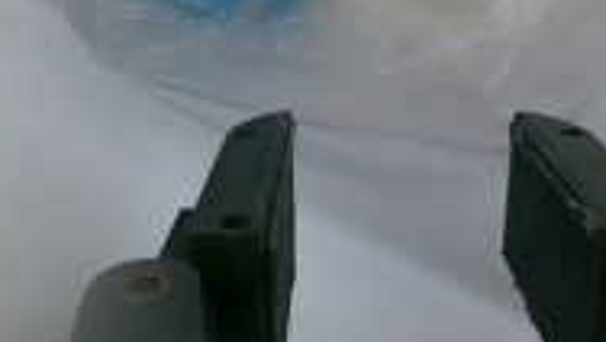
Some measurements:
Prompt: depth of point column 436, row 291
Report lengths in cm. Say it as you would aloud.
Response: Nineteen centimetres.

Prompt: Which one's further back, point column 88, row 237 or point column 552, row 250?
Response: Point column 88, row 237.

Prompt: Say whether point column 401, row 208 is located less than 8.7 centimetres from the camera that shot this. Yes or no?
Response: No.

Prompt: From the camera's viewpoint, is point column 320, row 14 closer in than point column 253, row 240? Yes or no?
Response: No.

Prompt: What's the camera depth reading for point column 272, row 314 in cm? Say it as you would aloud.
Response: Eight centimetres.

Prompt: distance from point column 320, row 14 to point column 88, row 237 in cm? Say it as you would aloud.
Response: Eleven centimetres.

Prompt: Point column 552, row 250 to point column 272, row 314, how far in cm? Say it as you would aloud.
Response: Three centimetres.

